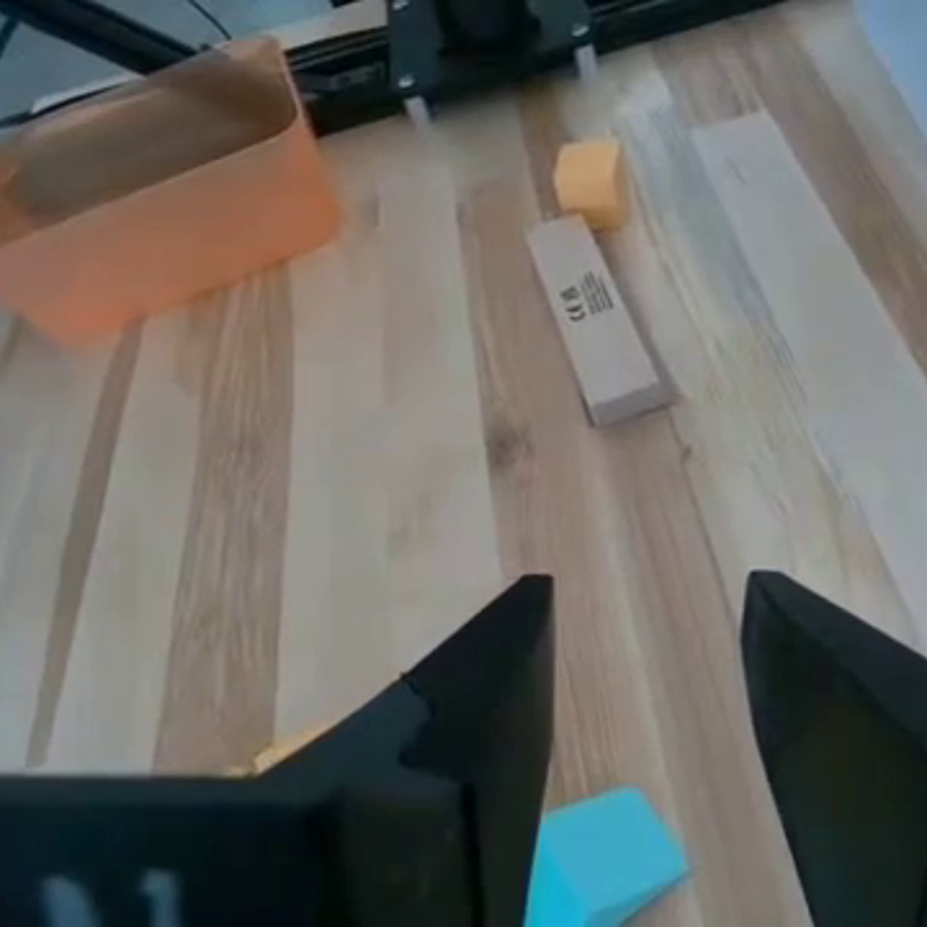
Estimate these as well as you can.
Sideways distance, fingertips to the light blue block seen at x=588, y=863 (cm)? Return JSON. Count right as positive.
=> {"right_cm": -0.6}
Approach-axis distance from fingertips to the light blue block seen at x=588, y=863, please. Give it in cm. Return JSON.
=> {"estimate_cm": 7.8}
